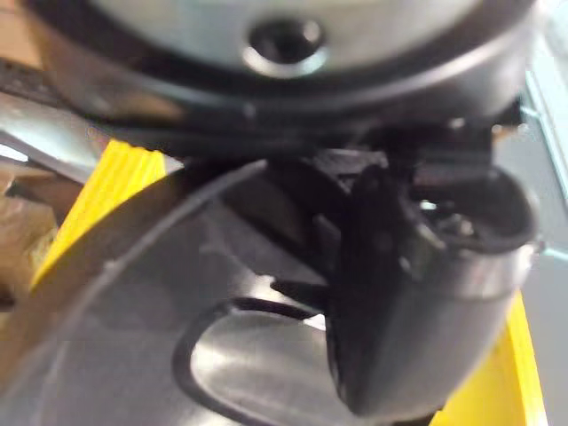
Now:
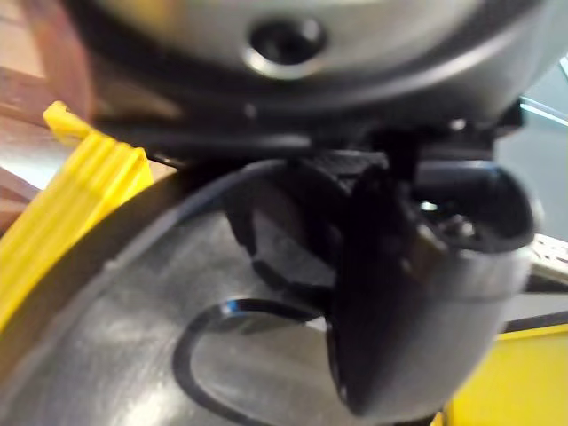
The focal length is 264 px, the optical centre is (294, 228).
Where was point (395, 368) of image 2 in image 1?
on the gripper
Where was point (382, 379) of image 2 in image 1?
on the gripper
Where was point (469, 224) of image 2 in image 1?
on the gripper
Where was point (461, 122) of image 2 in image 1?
on the gripper
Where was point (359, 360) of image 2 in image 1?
on the gripper
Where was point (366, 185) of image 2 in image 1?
on the gripper
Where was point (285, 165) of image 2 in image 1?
on the gripper
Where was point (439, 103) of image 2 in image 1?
on the gripper
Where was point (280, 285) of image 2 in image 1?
moved
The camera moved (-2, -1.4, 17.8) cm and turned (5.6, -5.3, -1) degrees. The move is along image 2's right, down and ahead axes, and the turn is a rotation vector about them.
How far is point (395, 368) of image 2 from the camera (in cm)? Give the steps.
In image 1: it moves with the camera, so can't triangulate
Depth ≈ 6.1 cm
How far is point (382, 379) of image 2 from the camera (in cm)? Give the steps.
In image 1: it moves with the camera, so can't triangulate
Depth ≈ 6.4 cm
